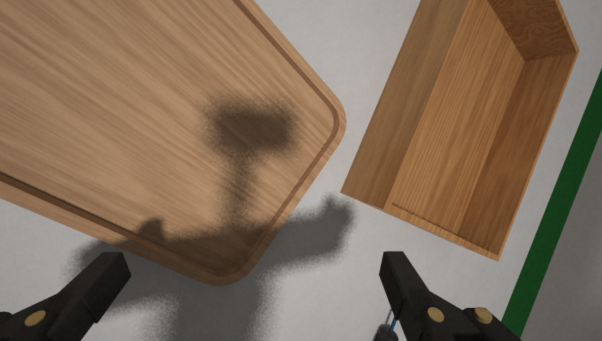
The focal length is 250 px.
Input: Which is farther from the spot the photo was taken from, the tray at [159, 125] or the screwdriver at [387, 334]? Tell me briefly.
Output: The screwdriver, I'd say.
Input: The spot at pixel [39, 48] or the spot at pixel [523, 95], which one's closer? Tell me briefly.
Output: The spot at pixel [39, 48] is in front.
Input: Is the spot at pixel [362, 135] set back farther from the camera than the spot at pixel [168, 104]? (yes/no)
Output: yes
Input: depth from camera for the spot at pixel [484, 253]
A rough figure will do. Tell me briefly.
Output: 10 inches.
